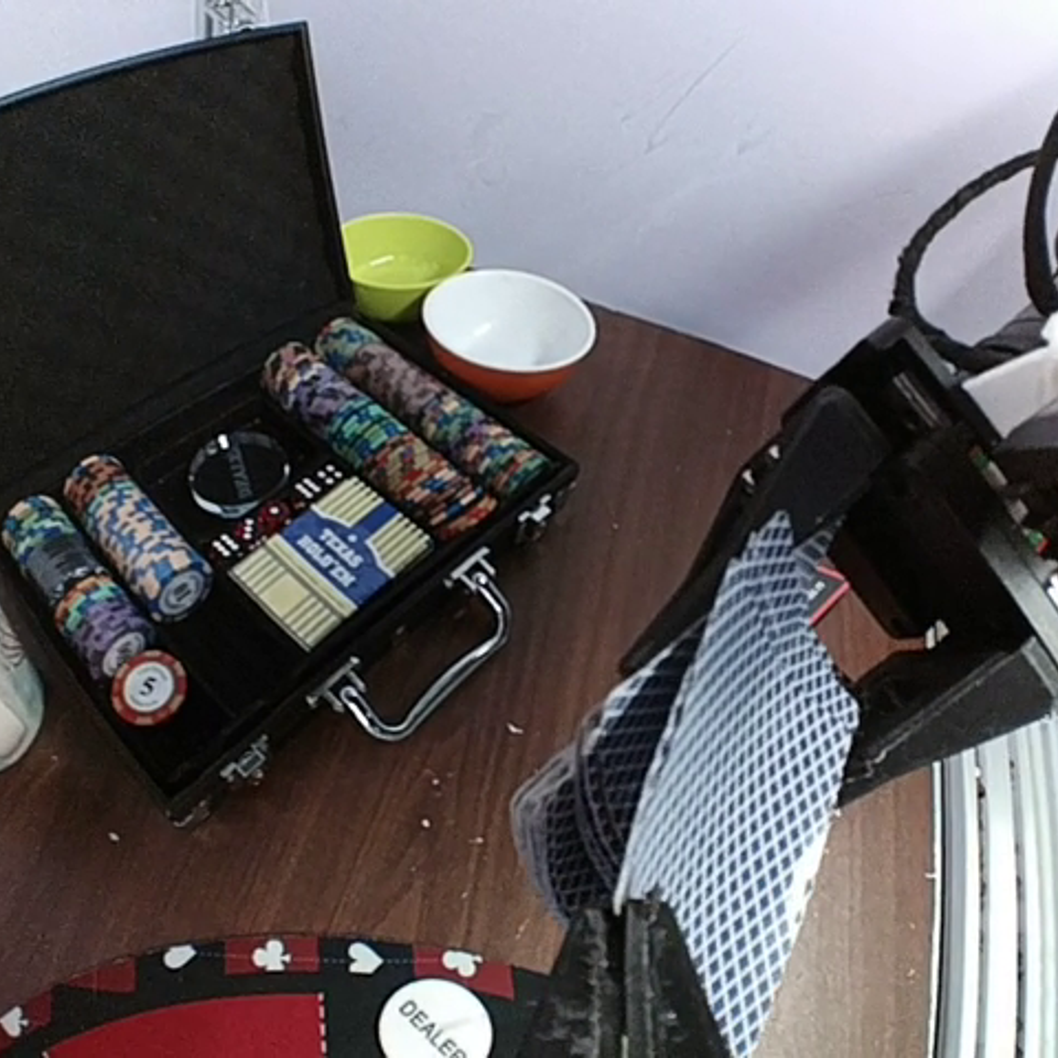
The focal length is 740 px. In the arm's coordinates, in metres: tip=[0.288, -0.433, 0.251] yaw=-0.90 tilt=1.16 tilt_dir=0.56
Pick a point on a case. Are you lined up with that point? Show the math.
Case: pixel (120, 232)
Spot straight below the gripper: (501, 1027)
Error right in the picture ≈ -0.268 m
Error up in the picture ≈ 0.323 m
Picture right, in the arm's axes = (cos(yaw), sin(yaw)) = (cos(-0.90), sin(-0.90)) = (0.622, -0.783)
Picture up, in the arm's axes = (-sin(yaw), cos(yaw)) = (0.783, 0.622)
Move = error right · picture right + error up · picture up = -0.268 · (0.622, -0.783) + 0.323 · (0.783, 0.622) = (0.086, 0.411) m
Target = tip + move = (0.288, -0.433) + (0.086, 0.411) = (0.374, -0.022) m
Distance to move = √(0.086² + 0.411²) = 0.420 m
Lined up (within 0.02 m)? 0.420 ≥ 0.02, so no
